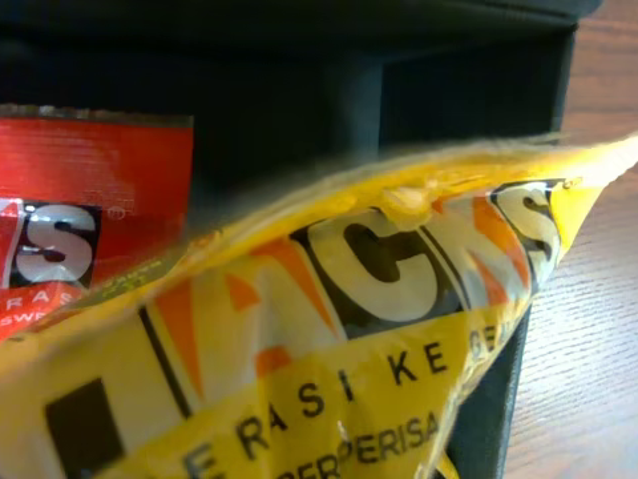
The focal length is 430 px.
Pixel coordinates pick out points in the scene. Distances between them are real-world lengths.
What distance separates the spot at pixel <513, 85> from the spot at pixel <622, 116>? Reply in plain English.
Somewhere around 16.4 cm.
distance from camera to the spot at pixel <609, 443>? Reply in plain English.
Approximately 31.1 cm.
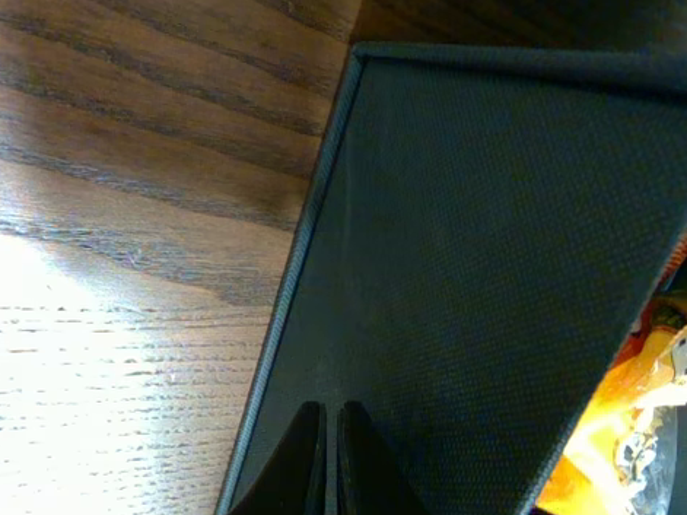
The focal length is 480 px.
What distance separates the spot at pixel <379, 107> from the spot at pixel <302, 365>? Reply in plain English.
Somewhere around 6.5 cm.
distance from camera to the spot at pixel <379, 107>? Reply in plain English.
Approximately 10.3 cm.
